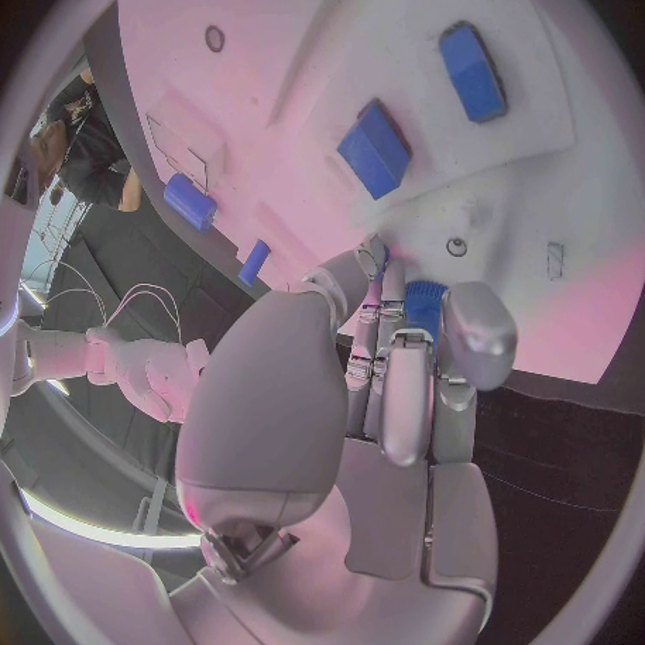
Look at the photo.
Query: How much distance separates the camera from point 473,225?
Result: 0.066 m.
Query: Checking: how far is point 212,182 from my camera right now?
Result: 0.135 m.
Query: Please tell me whether point 232,208 or point 196,330 is farther from the camera.
Result: Point 196,330.
Query: If I'm looking through this camera, how far away is point 401,232?
Result: 0.096 m.
